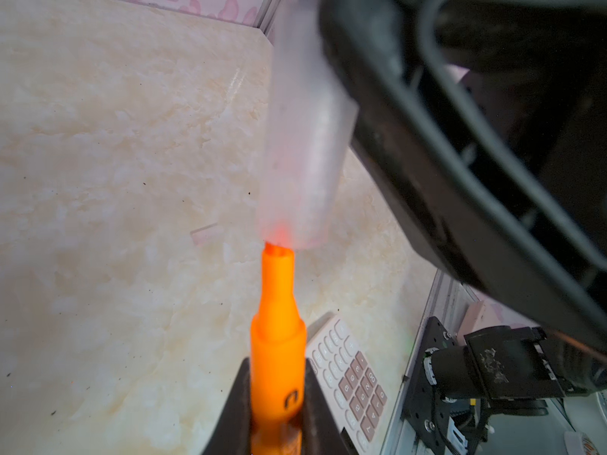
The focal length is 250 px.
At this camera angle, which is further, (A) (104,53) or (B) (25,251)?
(A) (104,53)

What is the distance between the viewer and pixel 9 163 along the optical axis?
0.653 feet

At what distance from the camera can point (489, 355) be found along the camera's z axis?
346 mm

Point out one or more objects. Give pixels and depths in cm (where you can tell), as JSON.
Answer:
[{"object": "clear pen cap", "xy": [304, 137]}, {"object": "orange pen", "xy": [277, 355], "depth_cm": 6.2}, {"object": "pink calculator", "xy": [349, 378], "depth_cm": 30.3}, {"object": "loose cap", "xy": [205, 233], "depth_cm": 29.1}]

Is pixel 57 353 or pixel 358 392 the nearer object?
pixel 57 353

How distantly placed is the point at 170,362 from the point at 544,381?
0.386 meters

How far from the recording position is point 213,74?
440mm

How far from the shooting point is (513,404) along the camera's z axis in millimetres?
321

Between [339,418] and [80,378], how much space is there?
23.5cm

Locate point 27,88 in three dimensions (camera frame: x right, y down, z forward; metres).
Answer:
(-0.291, -0.137, 0.235)

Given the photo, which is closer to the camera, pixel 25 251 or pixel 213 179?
pixel 25 251

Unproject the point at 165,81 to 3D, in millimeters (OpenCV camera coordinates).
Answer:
(-209, -205, 361)

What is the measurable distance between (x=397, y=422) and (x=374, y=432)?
0.221ft

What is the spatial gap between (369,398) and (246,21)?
0.792 meters

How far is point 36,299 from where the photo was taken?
0.574 feet

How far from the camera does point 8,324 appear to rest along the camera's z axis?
0.160m

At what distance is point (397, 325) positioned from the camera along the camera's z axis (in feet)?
1.425

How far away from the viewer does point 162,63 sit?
14.78 inches
